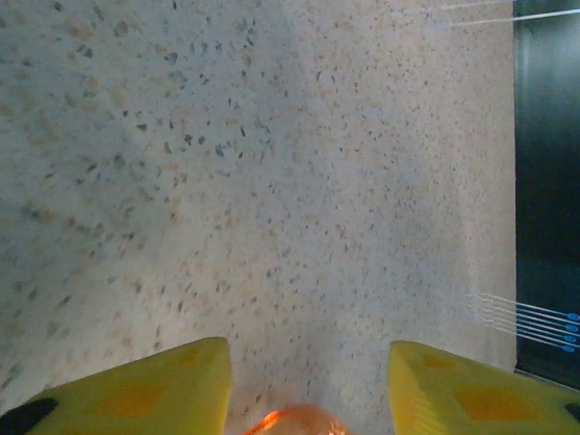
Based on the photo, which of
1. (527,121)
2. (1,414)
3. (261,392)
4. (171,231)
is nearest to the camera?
(1,414)

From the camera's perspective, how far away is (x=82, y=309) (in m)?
0.10

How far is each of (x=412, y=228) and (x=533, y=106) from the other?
28.2cm

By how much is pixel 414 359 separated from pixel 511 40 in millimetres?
414

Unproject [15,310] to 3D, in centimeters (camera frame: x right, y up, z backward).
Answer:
(-6.1, -2.1, -9.1)

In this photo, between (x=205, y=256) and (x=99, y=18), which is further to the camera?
(x=205, y=256)

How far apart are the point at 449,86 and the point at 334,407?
0.714 feet

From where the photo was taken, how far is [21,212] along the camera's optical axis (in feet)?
0.29

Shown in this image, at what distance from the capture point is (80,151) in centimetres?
9.6

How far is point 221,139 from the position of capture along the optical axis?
12.8 cm

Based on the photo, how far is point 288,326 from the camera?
173mm

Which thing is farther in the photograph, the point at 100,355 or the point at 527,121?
the point at 527,121

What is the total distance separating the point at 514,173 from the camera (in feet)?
1.63

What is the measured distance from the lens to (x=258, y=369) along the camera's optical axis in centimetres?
16.2

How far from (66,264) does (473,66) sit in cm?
31.3

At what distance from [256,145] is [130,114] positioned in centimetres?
4.7

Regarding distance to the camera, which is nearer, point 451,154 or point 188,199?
point 188,199

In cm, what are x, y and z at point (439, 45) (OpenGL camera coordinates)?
(9.4, 10.8, -24.8)

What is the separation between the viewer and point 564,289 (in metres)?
0.61

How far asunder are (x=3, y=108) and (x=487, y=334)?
1.902ft

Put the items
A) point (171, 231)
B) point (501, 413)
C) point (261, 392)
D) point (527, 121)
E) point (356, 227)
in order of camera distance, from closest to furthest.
point (501, 413) < point (171, 231) < point (261, 392) < point (356, 227) < point (527, 121)

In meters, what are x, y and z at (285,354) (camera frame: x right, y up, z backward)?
(-0.002, -0.059, -0.174)

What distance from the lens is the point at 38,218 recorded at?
9.1 cm
